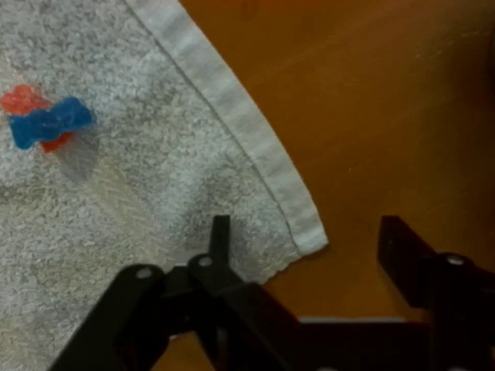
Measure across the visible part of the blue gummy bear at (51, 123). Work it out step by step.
Physical size ≈ 1.1 cm
Endpoints: (47, 110), (56, 138)
Apparent size = √((56 − 47)² + (138 − 110)²) = 29 px
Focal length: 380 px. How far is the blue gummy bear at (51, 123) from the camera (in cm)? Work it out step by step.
Distance = focal length × physical size / apparent size = 380 × 1.1 / 29 = 14.4 cm
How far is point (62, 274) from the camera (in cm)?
17.6
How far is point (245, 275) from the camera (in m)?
0.180
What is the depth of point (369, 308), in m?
0.192
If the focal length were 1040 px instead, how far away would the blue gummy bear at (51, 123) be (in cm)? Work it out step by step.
Distance = focal length × physical size / apparent size = 1040 × 1.1 / 29 = 39.4 cm
